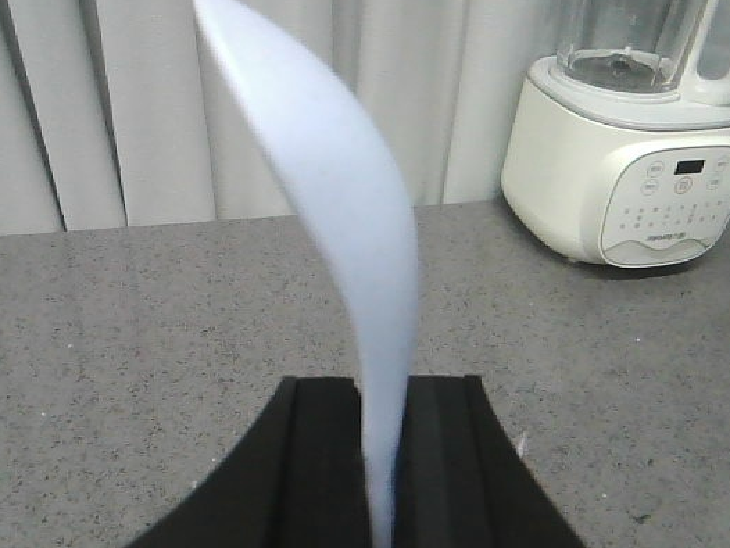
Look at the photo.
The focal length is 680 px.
* **the point at column 694, row 126 → the point at column 31, row 24 length (centimeters):** 60.1
* **the point at column 455, row 156 distance from the point at column 99, row 495 (centimeters):** 51.6
* **the point at column 31, row 24 observed depth (centimeters):** 59.6
* **estimated depth of the point at column 99, row 495 (centimeters):** 47.2
* **the point at column 694, row 126 depth value (centimeters):** 63.0
